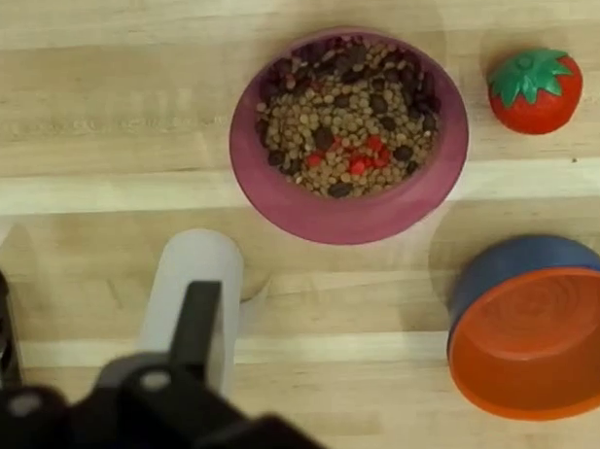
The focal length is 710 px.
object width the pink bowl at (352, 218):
0.12 m.
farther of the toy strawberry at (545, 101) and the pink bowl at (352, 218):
The pink bowl.
